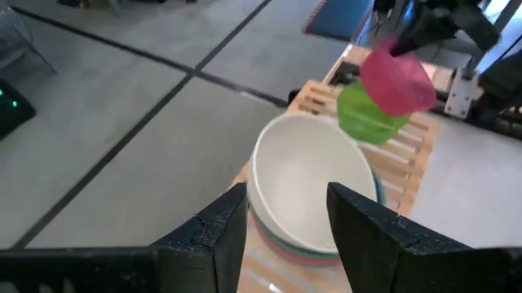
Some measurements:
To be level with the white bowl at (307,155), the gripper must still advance 206 millimetres.
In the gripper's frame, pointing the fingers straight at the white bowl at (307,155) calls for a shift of 43 millimetres to the right and 64 millimetres down.
